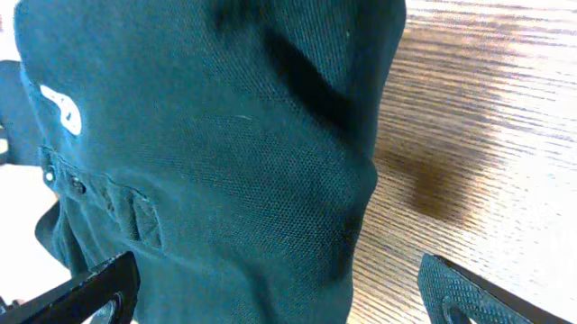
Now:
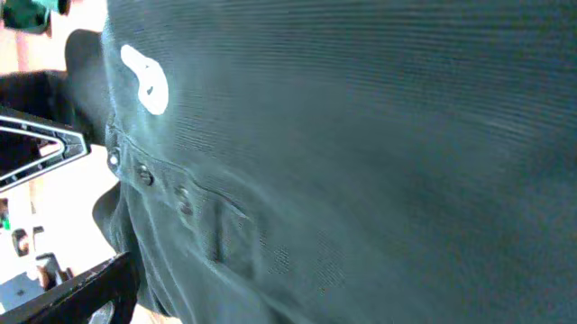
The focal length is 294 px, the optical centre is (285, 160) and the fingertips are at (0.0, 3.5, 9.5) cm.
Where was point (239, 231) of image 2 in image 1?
[146, 213]
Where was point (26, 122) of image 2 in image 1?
out of view
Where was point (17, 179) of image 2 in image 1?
out of view
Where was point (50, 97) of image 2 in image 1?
out of view
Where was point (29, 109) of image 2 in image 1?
out of view
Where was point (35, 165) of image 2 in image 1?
out of view
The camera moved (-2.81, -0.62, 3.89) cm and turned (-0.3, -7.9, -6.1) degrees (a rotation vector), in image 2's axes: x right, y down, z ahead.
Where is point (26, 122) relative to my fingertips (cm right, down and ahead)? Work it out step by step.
In image 1: out of view, so can't triangulate
Estimated depth: about 17.3 cm
Right of the camera: about -15.5 cm
Down from the camera: about -2.3 cm
From the fingertips = (right, down, depth) - fingertips = (-15.5, -2.3, 17.3) - (0.0, 3.5, 9.5) = (-15.5, -5.8, 7.8) cm
If I closed now, would that point be between the fingertips? no
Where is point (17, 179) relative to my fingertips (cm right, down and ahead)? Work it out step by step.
In image 1: out of view, so can't triangulate
Estimated depth: about 18.2 cm
Right of the camera: about -16.9 cm
Down from the camera: about 1.2 cm
From the fingertips = (right, down, depth) - fingertips = (-16.9, 1.2, 18.2) - (0.0, 3.5, 9.5) = (-16.9, -2.3, 8.7) cm
If I closed now, would that point be between the fingertips? no
